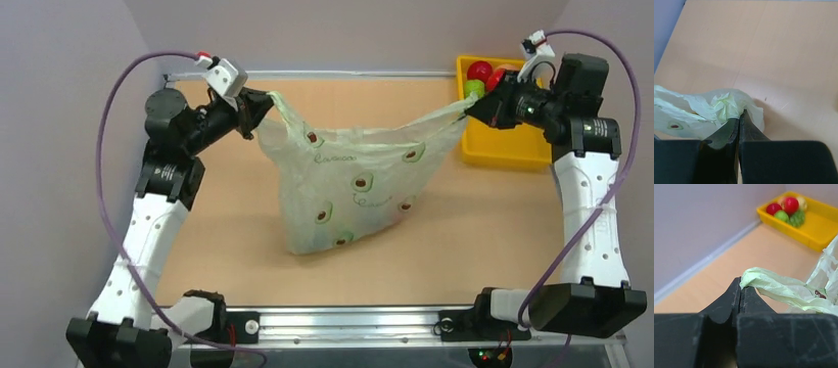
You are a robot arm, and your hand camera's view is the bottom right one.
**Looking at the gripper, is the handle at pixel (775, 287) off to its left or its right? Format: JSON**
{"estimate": "right"}

